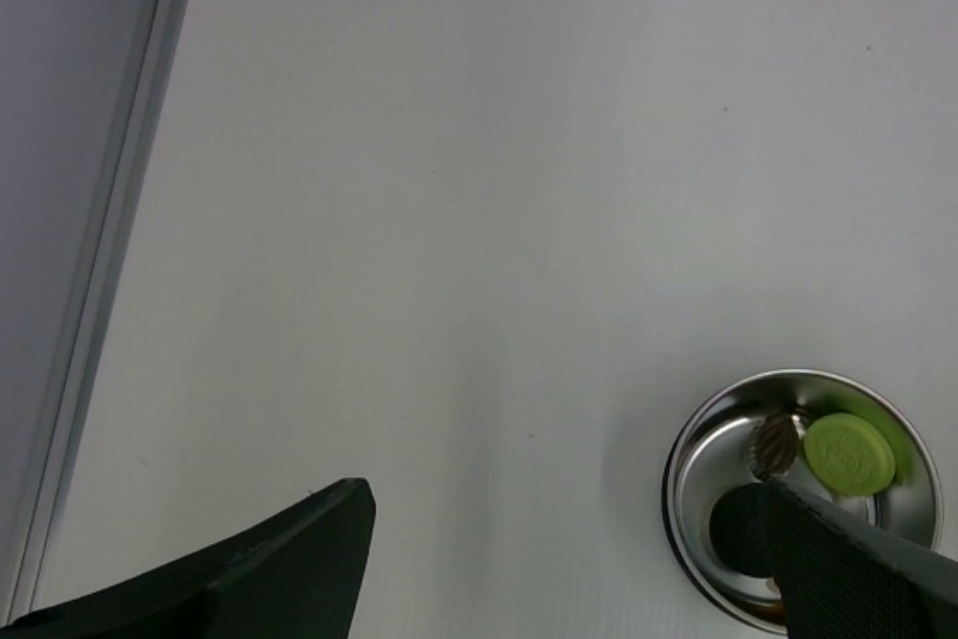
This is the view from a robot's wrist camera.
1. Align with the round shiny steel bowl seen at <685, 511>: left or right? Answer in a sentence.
Relative to my fingers, the round shiny steel bowl seen at <685, 511> is on my right.
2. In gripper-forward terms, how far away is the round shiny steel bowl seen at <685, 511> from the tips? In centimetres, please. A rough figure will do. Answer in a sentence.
Only counting the approach direction, the round shiny steel bowl seen at <685, 511> is forward of the fingertip plane by 10 centimetres.
